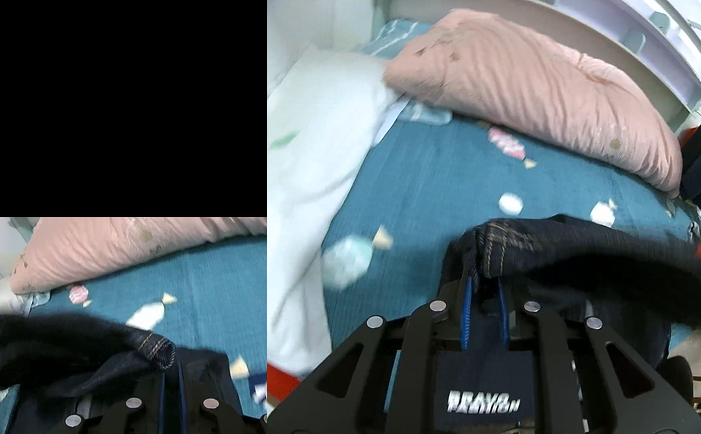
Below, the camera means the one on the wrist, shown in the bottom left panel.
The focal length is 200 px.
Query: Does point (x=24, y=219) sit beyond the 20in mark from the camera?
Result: Yes.
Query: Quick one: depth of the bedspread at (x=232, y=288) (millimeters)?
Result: 390mm.
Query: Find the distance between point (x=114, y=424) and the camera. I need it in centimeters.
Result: 6.8cm.
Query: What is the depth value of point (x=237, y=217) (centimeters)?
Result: 36.6cm.
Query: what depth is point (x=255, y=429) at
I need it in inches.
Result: 2.3in.
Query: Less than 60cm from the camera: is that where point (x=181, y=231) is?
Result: Yes.
